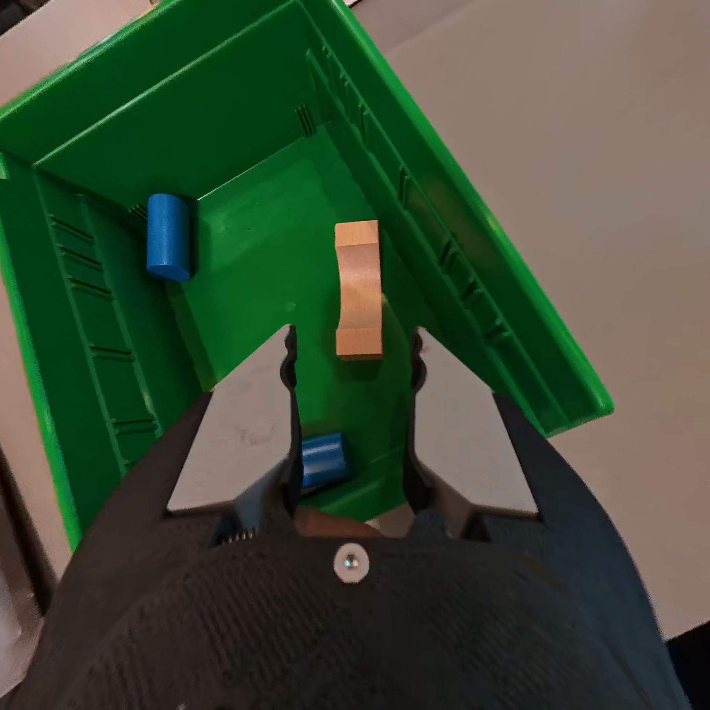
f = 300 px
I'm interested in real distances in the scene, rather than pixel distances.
- What distance is there between point x=43, y=351 and point x=458, y=220?
- About 208 millimeters.
- Estimate depth: point x=19, y=386.
- The depth is 265 millimeters.
- nearer the camera? point x=576, y=39 or point x=235, y=532
- That's point x=235, y=532.
- Which one is more distant from the lens: point x=34, y=65 or point x=458, y=220?
- Looks like point x=34, y=65.
- At what distance from the camera does point x=43, y=351 appear?
- 147 millimeters.
- Please estimate how far point x=19, y=386 lies from point x=576, y=39.
- They're about 543 millimeters apart.
- Estimate how far from the lens point x=21, y=287 is.
- I'd say 152 millimeters.
